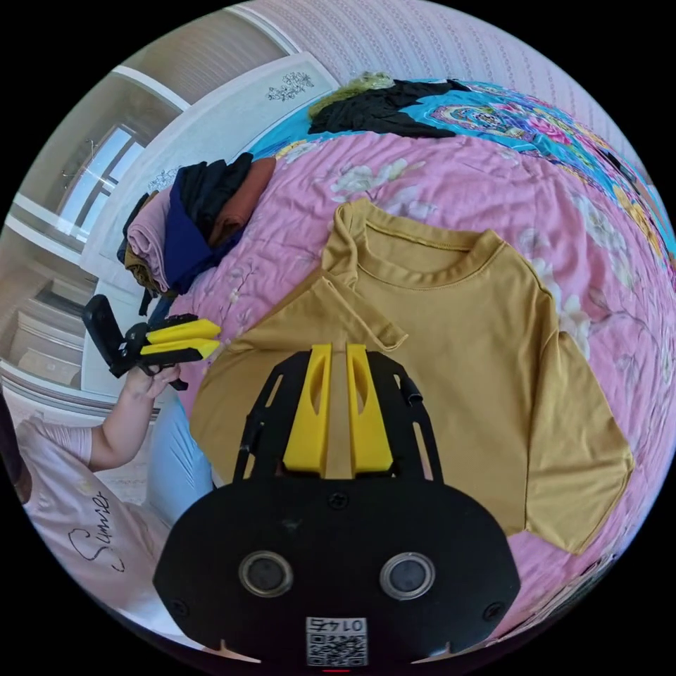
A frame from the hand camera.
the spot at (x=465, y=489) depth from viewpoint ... 133 millimeters
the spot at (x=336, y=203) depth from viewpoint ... 279 millimeters
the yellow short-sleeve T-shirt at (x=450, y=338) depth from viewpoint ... 179 millimeters
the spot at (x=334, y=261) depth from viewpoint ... 245 millimeters
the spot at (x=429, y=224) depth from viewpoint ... 210 millimeters
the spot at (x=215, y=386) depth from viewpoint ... 299 millimeters
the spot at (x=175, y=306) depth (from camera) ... 470 millimeters
